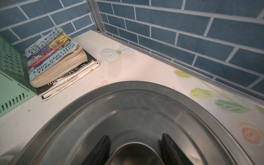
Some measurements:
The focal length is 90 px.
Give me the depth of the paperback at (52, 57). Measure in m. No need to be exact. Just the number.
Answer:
0.23
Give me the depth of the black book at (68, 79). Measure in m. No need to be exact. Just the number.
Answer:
0.23
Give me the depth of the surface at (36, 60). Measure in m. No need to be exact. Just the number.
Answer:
0.24
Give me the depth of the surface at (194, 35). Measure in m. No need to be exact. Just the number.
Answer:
0.22
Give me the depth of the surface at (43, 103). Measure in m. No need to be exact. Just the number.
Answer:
0.22
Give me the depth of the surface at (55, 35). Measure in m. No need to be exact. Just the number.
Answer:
0.29
